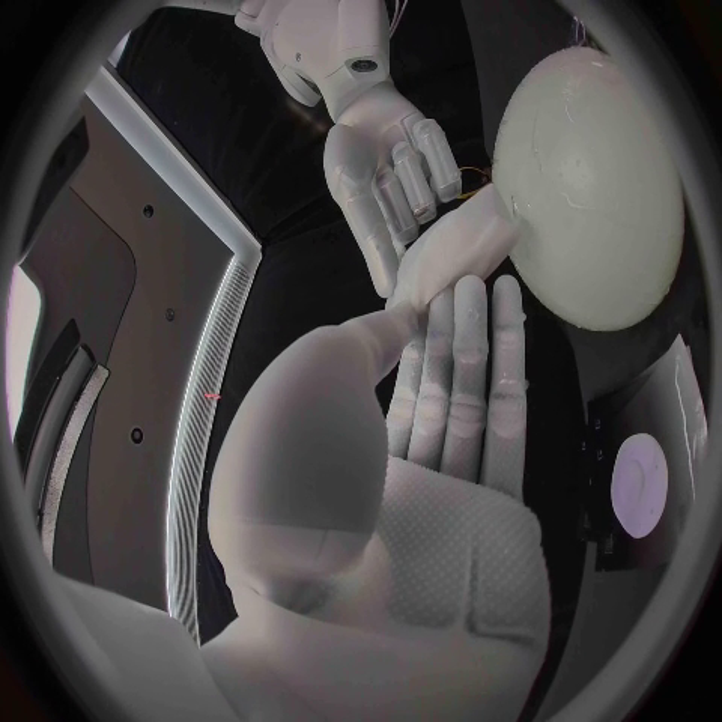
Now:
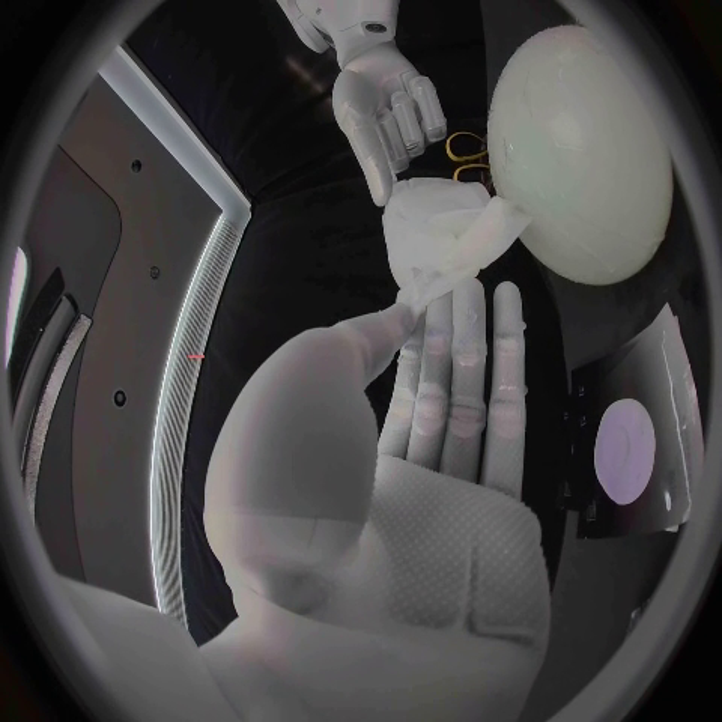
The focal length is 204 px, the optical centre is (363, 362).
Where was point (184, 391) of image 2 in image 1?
[200, 430]
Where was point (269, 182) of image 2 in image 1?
[278, 223]
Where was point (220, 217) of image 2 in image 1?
[232, 259]
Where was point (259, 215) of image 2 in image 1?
[270, 256]
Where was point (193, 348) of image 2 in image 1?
[209, 386]
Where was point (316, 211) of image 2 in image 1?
[325, 250]
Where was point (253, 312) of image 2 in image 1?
[267, 352]
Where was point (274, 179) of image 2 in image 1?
[282, 220]
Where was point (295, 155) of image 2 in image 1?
[301, 196]
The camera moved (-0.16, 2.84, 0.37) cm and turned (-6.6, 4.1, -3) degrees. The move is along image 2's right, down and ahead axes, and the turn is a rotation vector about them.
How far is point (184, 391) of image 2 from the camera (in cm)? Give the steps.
Same point in image 1: (200, 430)
Lens distortion: too large to triangulate
Depth by eye ≈ 103.5 cm
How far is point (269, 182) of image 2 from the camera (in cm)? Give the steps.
Same point in image 1: (278, 223)
Lens distortion: too large to triangulate
Depth by eye ≈ 116.8 cm
